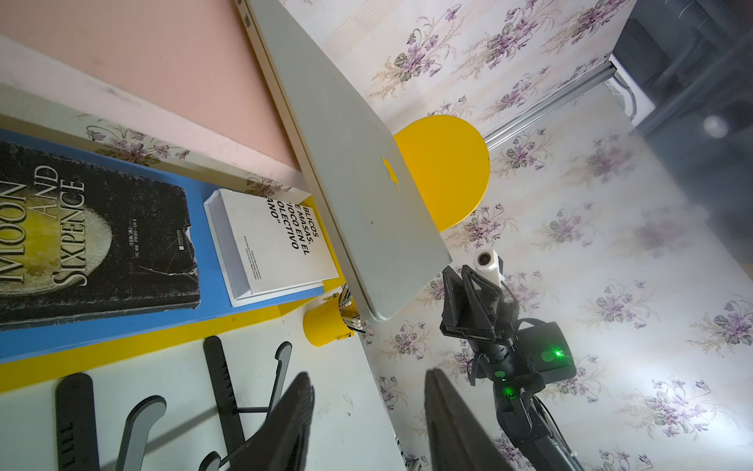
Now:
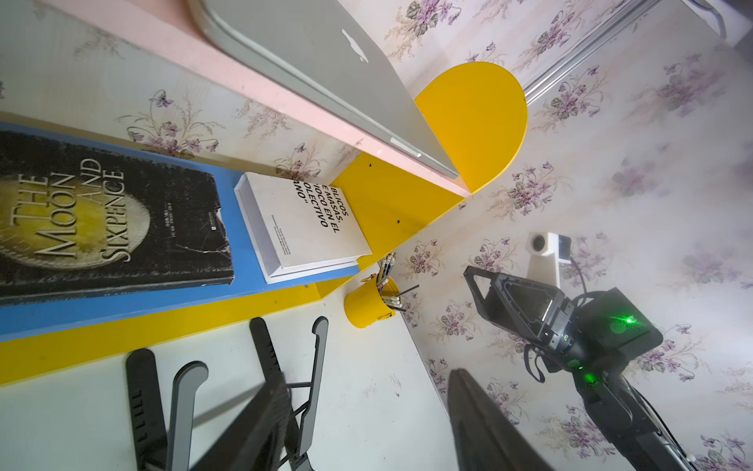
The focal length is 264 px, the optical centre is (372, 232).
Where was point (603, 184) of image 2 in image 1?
[542, 229]
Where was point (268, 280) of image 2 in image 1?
[234, 303]
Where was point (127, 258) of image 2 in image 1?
[83, 282]
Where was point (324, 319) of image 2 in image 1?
[288, 345]
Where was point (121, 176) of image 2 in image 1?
[82, 186]
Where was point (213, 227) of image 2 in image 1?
[181, 247]
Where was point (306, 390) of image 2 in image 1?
[261, 416]
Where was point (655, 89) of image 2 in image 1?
[585, 156]
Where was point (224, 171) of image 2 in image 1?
[195, 183]
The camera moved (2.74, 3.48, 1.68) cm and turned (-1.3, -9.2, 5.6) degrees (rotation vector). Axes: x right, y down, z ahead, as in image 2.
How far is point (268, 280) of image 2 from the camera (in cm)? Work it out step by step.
Same point in image 1: (234, 303)
Lens distortion: small
With the camera's turn undone = (234, 303) rotated by (1.3, 9.2, -5.6) degrees = (291, 303)
Shift in x = 291 - 268 = 23 px
Pixels from centre = 291 - 372 = -81 px
Depth = (focal length * move right - pixels from centre * move ahead) / shift = (264 * 2.74 - (-81) * 1.68) / 23 = (723.36 - (-136.08)) / 23 = 859.44 / 23 = 37.4 cm
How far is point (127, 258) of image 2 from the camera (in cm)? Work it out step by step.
Same point in image 1: (83, 282)
Lens distortion: small
With the camera's turn undone = (83, 282) rotated by (1.3, 9.2, -5.6) degrees = (169, 291)
Shift in x = 169 - 127 = 42 px
Pixels from centre = 169 - 372 = -203 px
Depth = (focal length * move right - pixels from centre * move ahead) / shift = (264 * 2.74 - (-203) * 1.68) / 42 = (723.36 - (-341.04)) / 42 = 1064.4 / 42 = 25.3 cm
